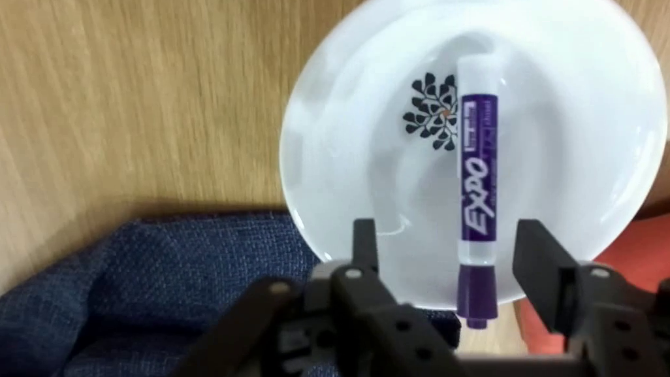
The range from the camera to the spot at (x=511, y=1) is 6.4 inches.
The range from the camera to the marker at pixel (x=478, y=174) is 7.3 inches.
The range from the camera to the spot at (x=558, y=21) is 6.6 inches.
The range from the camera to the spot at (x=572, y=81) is 7.5 inches.
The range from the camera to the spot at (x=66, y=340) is 11.7 inches.
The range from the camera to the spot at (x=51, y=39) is 9.0 inches.
